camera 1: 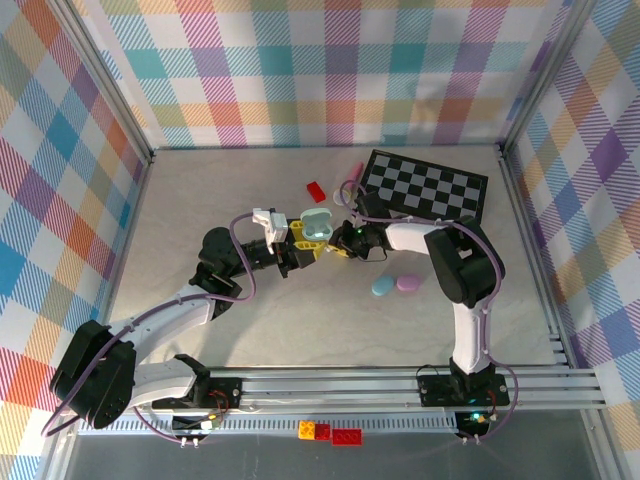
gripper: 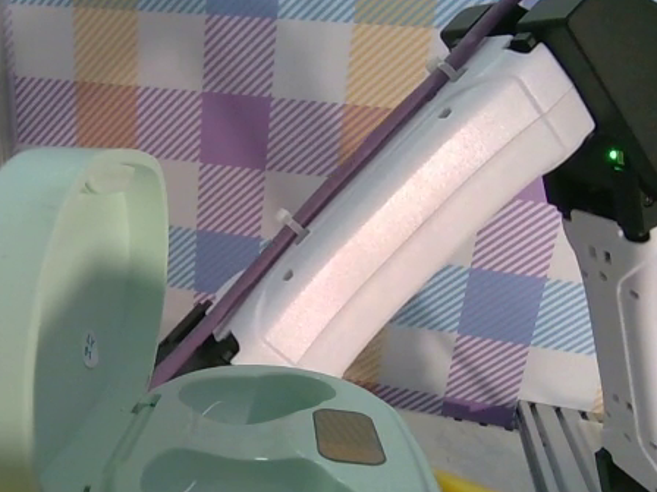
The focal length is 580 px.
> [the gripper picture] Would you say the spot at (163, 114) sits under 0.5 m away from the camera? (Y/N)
N
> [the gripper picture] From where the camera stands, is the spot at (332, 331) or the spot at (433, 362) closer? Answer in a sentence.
Looking at the spot at (332, 331) and the spot at (433, 362), what sits nearer the lens is the spot at (332, 331).
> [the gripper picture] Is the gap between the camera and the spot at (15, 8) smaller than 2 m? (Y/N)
Y
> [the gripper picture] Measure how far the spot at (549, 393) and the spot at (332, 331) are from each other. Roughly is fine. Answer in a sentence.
In the real scene, the spot at (549, 393) and the spot at (332, 331) are separated by 0.59 m, point to point.
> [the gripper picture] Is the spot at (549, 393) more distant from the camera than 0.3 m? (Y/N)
Y
